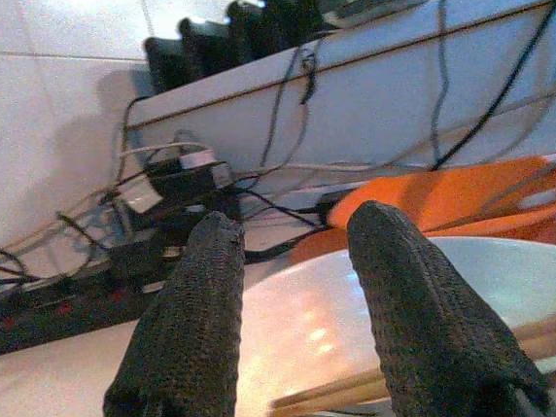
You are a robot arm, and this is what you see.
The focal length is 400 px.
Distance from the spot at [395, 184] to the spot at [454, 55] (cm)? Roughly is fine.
17 centimeters
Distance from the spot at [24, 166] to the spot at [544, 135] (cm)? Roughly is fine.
65 centimeters
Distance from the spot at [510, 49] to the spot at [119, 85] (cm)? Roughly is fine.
59 centimeters
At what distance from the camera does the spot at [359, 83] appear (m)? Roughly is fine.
0.48 meters
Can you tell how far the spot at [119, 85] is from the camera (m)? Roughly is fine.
0.68 meters
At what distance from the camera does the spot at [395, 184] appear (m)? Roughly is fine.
0.38 meters
